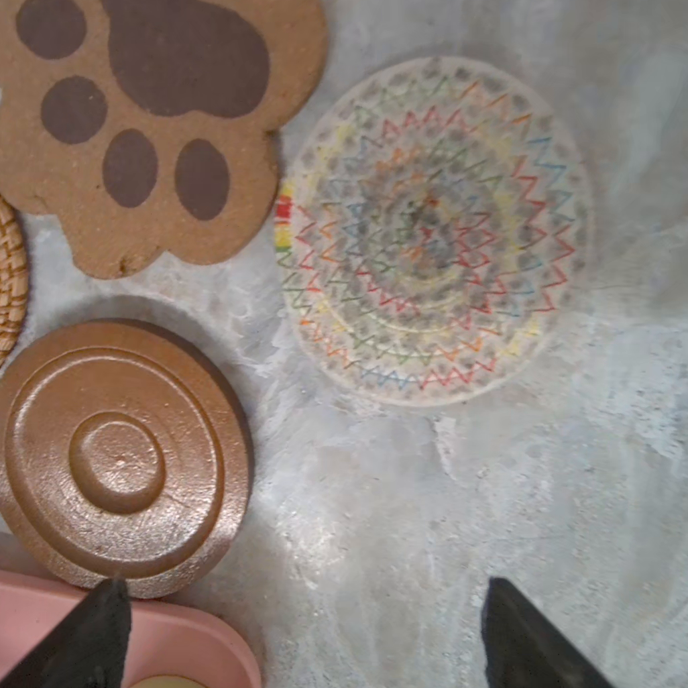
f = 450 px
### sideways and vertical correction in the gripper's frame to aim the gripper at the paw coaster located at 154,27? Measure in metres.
left by 0.051; up by 0.108

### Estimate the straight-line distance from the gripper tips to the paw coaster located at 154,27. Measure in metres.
0.170

